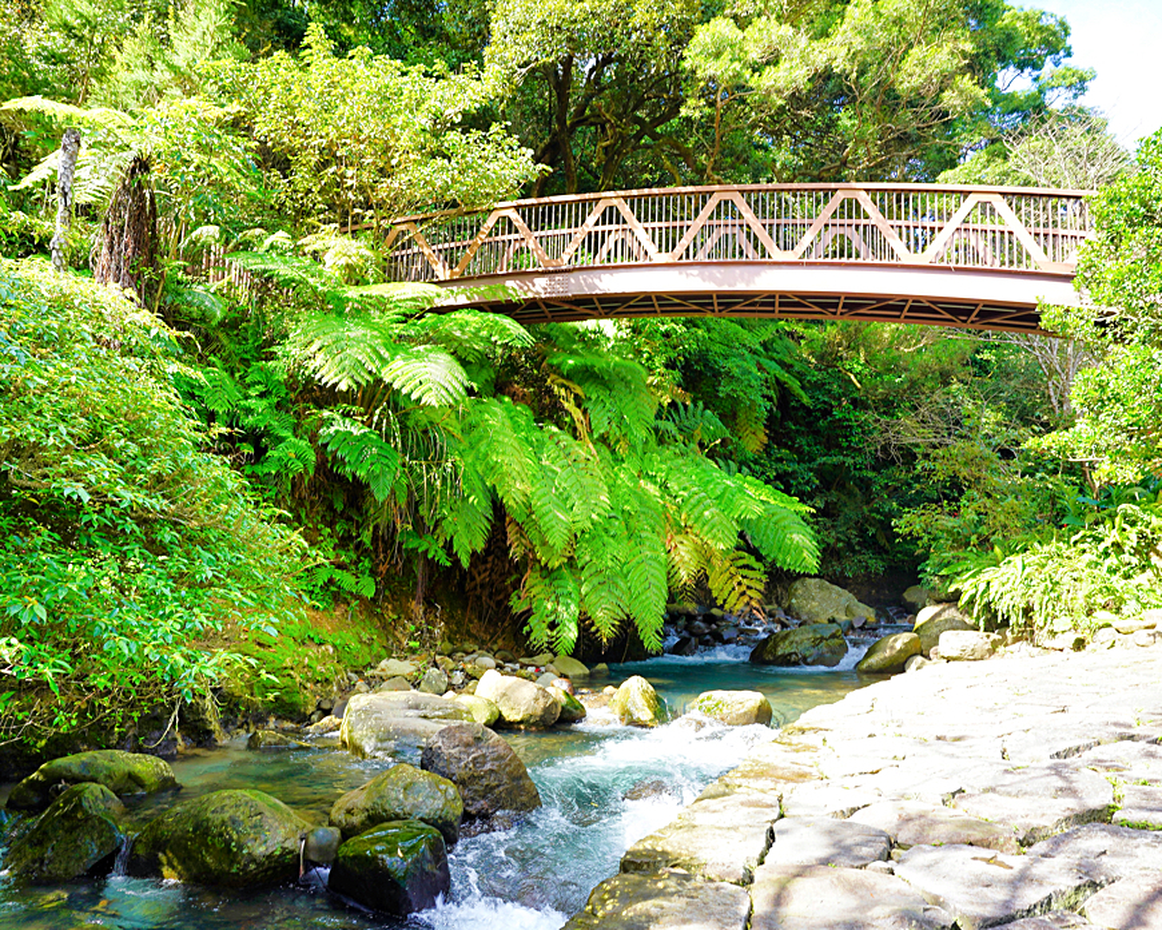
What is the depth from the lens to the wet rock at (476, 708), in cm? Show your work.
Edge pixels: (454, 696), (498, 718)
True span across the line of sight ≈ 37.2 cm
Span in the image = √((498 - 454)² + (718 - 696)²) = 49 px
Focal length ≈ 770 px
Depth = focal length · true span / span in the image = 770 · 37.2 / 49 = 584.6 cm
